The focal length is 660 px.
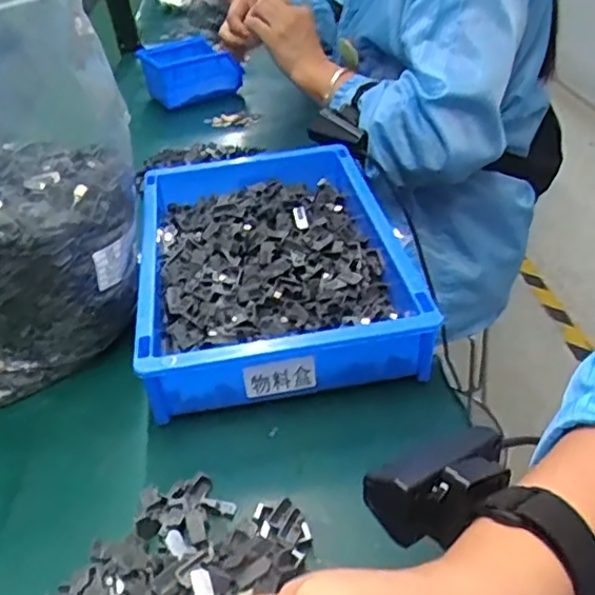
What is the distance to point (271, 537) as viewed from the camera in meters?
0.388

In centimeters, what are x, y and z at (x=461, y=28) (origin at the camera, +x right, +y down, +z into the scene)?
(16.4, -26.9, 65.7)

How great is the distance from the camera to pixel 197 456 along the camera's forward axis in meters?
0.470

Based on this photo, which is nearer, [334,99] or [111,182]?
[111,182]

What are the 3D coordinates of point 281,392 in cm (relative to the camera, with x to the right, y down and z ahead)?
(-1.1, 6.8, 47.2)

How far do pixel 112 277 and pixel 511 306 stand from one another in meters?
1.325

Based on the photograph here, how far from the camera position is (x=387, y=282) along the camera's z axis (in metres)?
0.531

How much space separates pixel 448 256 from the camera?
905 mm

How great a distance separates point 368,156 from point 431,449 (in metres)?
0.368

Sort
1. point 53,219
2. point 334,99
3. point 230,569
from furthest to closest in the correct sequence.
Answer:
point 334,99 → point 53,219 → point 230,569

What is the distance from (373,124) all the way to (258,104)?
393mm

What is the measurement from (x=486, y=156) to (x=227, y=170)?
11.37 inches

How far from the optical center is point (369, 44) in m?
0.753

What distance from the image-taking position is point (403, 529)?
0.301 m

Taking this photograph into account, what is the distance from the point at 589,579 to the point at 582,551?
0.010 meters

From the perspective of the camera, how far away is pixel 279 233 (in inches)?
23.22

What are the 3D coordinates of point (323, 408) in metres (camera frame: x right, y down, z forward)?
(0.019, 0.081, 0.481)

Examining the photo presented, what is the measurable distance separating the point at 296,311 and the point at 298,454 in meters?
0.107

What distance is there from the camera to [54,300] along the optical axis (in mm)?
471

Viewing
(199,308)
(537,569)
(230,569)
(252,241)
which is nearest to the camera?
(537,569)

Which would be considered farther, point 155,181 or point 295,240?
point 155,181

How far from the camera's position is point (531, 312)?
165.3 cm
